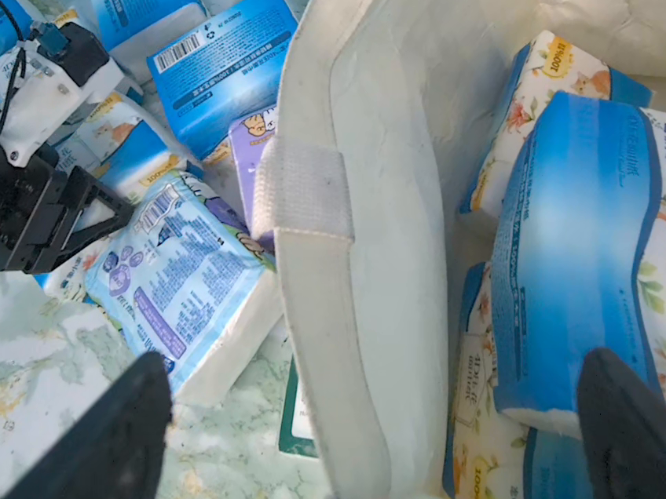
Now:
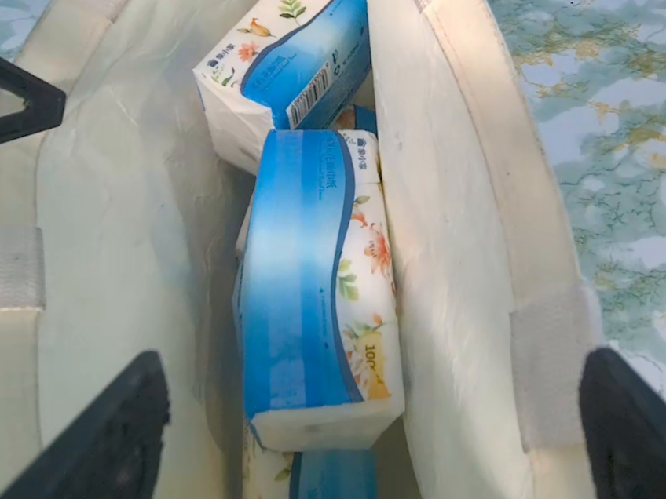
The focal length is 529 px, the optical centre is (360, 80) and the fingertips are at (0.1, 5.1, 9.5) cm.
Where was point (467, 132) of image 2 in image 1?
out of view
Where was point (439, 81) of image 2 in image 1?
out of view
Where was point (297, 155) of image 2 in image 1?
[592, 127]
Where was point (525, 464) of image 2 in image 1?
out of view
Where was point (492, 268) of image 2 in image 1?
out of view
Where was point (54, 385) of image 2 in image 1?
[366, 324]
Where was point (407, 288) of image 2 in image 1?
out of view
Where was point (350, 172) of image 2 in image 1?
[656, 161]
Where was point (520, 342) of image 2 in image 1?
out of view
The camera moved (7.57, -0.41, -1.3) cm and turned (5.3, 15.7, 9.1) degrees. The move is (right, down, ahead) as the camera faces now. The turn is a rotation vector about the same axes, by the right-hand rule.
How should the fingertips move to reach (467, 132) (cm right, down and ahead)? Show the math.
Same point in image 1: out of view, so can't triangulate
Depth ~ 21.7 cm
Right of the camera = (x - centre x) * depth / focal length = (467 - 360) * 21.7 / 529 = 4.4 cm
Down from the camera = (y - centre y) * depth / focal length = (132 - 80) * 21.7 / 529 = 2.1 cm
From the fingertips = (right, down, depth) - fingertips = (4.4, 2.1, 21.7) - (0.1, 5.1, 9.5) = (4.3, -3.0, 12.2) cm
Between the fingers? no
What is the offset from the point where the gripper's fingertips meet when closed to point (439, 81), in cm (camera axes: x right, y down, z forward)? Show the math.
Same point in image 1: out of view, so can't triangulate
Depth ~ 23.2 cm
Right of the camera = (x - centre x) * depth / focal length = (439 - 360) * 23.2 / 529 = 3.5 cm
Down from the camera = (y - centre y) * depth / focal length = (81 - 80) * 23.2 / 529 = 0.0 cm
From the fingertips = (right, down, depth) - fingertips = (3.5, 0.0, 23.2) - (0.1, 5.1, 9.5) = (3.4, -5.1, 13.7) cm
Between the fingers? no
